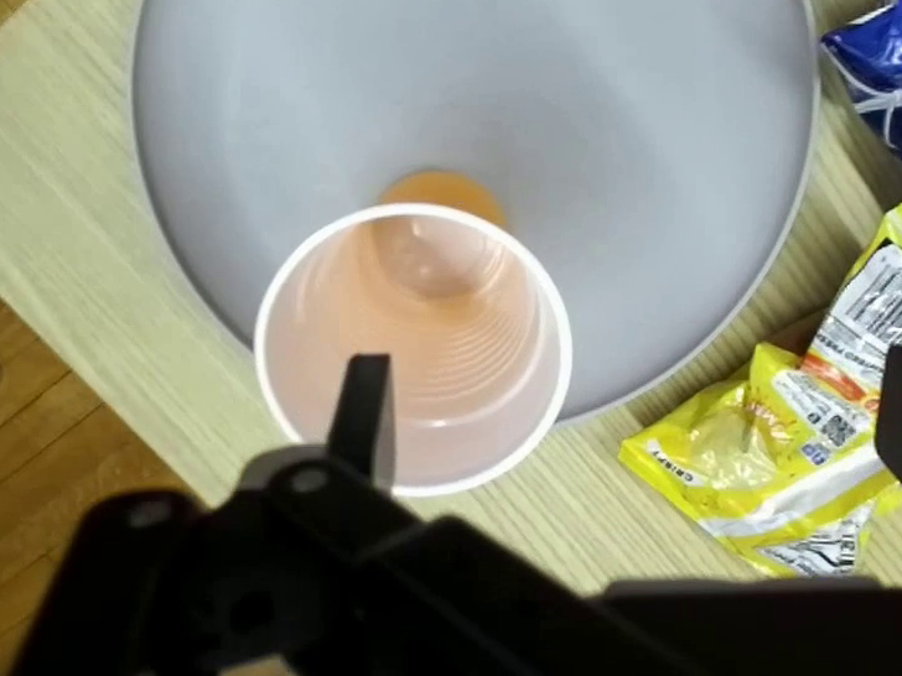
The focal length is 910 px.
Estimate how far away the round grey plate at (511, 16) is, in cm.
35.5
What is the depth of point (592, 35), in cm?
34.9
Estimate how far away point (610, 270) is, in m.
0.377
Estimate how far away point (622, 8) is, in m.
0.346
